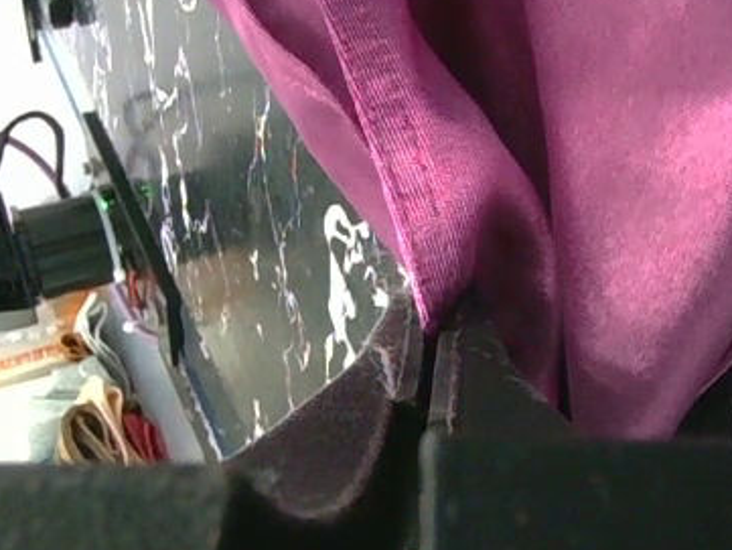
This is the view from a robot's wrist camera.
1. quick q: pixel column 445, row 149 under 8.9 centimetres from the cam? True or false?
False
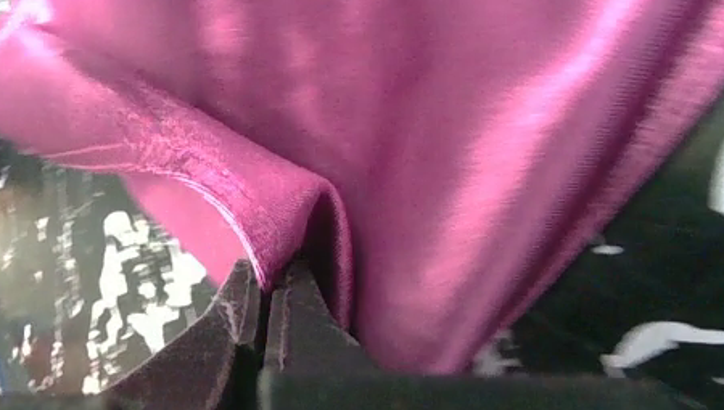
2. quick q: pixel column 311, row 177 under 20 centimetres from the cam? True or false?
True
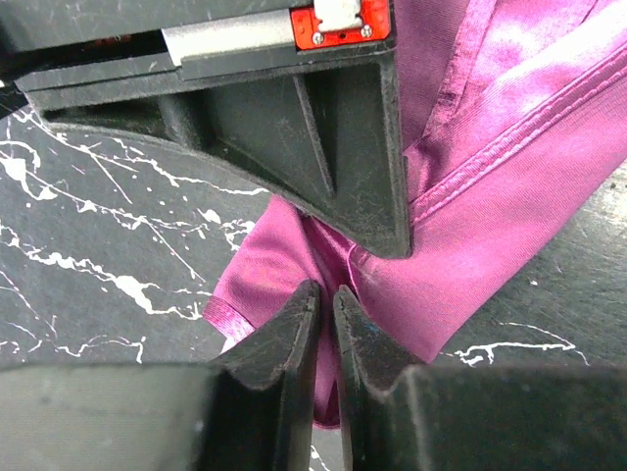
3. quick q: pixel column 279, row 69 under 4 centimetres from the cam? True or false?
False
